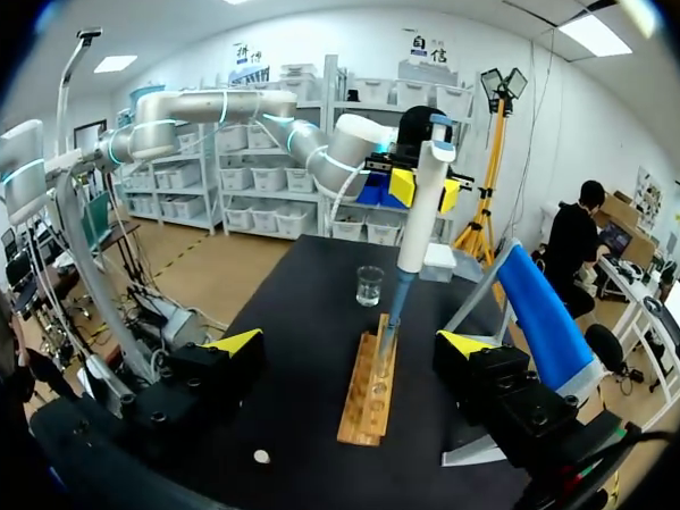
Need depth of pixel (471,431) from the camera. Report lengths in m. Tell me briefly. Maybe 0.29 meters.
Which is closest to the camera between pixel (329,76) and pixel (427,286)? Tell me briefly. pixel (427,286)
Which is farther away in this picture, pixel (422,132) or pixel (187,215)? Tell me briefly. I think pixel (187,215).
